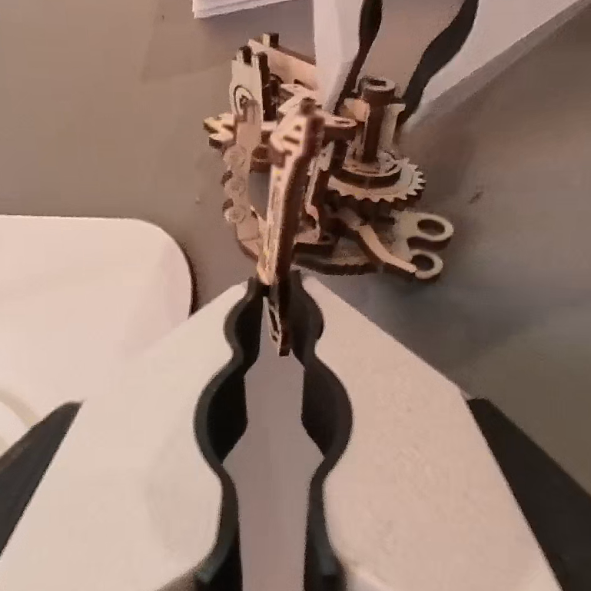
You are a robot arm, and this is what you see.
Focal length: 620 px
Question: the depth at the wooden model located at [303, 182], in centimeters?
Answer: Around 13.7 cm.

Question: the depth at the white tray located at [16, 287], in centimeters?
Answer: Around 23.9 cm.

Question: the depth at pixel [77, 143], in centimeters?
Answer: Around 25.1 cm.

Question: the depth at pixel [44, 245], in centimeters?
Answer: Around 24.0 cm.

